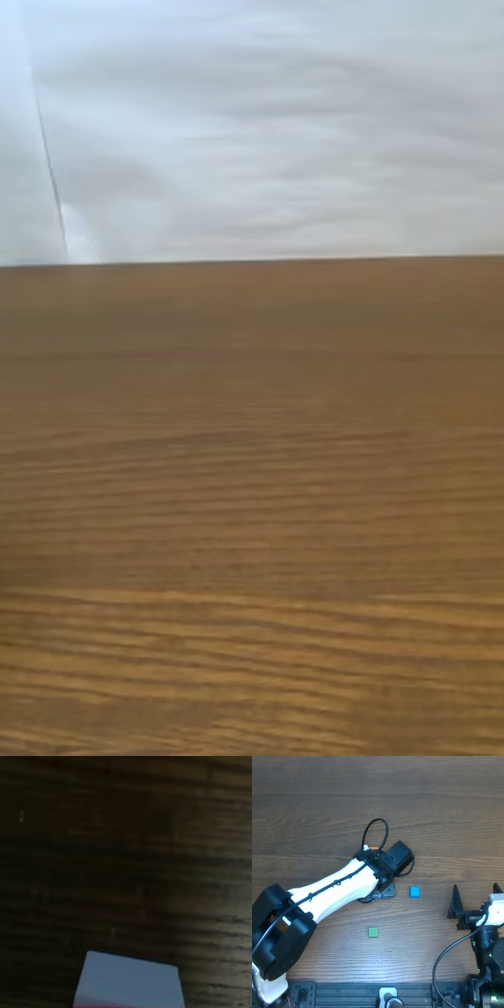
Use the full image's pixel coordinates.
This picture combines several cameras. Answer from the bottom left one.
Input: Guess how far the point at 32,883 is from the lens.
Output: 4.6 inches
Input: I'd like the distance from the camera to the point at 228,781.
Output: 4.3 inches
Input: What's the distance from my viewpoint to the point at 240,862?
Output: 4.5 inches
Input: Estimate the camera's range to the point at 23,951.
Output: 4.8 inches
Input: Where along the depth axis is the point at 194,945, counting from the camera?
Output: 4.7 inches
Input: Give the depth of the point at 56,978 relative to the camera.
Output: 4.8 inches
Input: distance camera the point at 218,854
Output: 4.5 inches
